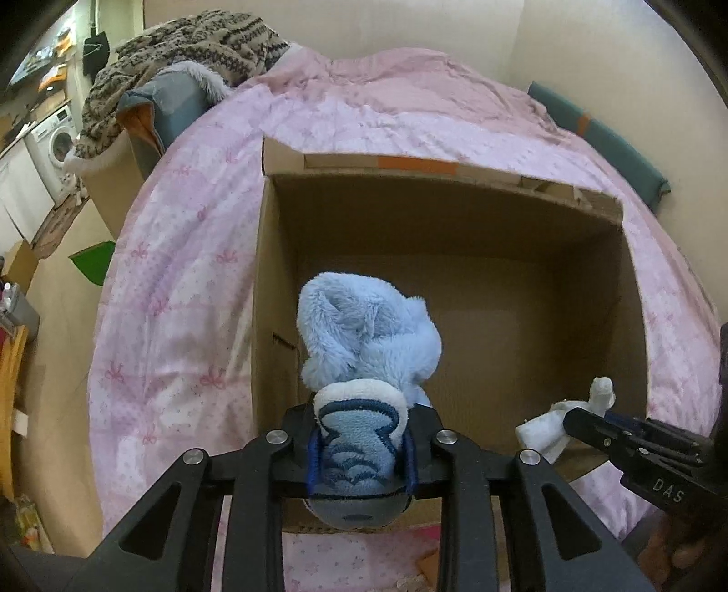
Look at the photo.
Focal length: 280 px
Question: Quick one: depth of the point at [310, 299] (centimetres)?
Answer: 10.2 cm.

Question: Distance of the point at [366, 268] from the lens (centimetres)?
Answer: 23.5 cm.

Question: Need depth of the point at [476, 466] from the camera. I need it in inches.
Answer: 2.5 in.

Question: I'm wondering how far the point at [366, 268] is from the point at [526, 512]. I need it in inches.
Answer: 8.2 in.

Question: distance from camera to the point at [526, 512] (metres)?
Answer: 0.047 m.

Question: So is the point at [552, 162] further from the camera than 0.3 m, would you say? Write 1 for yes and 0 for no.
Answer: 1

